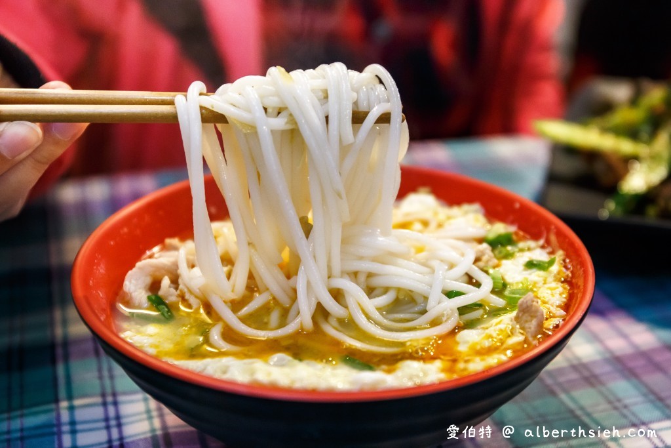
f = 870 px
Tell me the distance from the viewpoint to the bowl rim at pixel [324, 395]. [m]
Close to 0.247 meters.

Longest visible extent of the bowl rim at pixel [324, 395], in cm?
It comes to about 15.4 centimeters.

